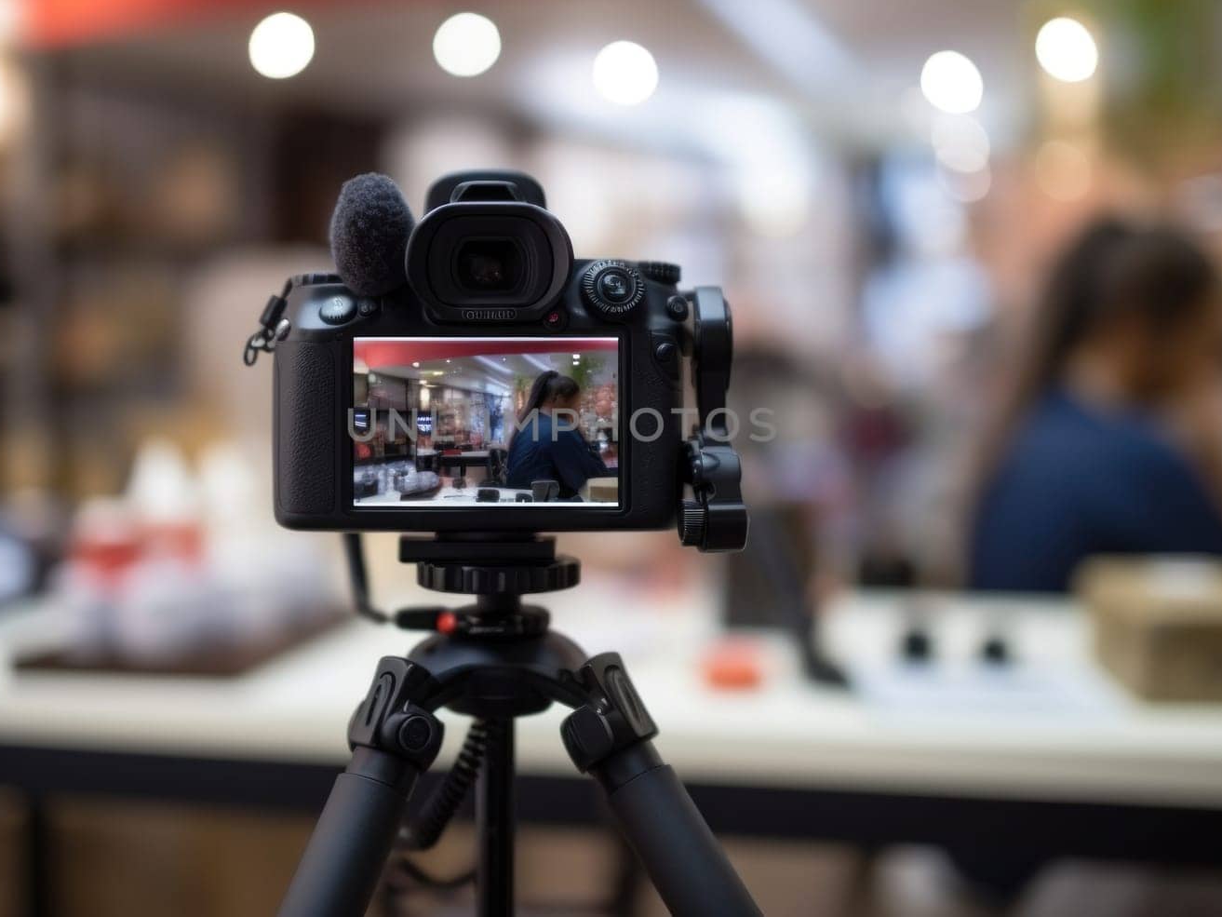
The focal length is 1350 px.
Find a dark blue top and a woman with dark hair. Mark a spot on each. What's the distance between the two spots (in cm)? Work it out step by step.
Dark blue top: pixel (1087, 499), depth ≈ 217.2 cm
Woman with dark hair: pixel (1114, 417), depth ≈ 219.9 cm
Offset in the image plane ≈ 14.3 cm
Depth offset = 219.9 − 217.2 = 2.7 cm
Total distance = √(offset in the image plane² + depth offset²) = √(14.3² + 2.7²) = 14.6 cm
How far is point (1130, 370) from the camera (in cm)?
231.5
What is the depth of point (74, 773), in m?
1.559
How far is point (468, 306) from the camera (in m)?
0.775
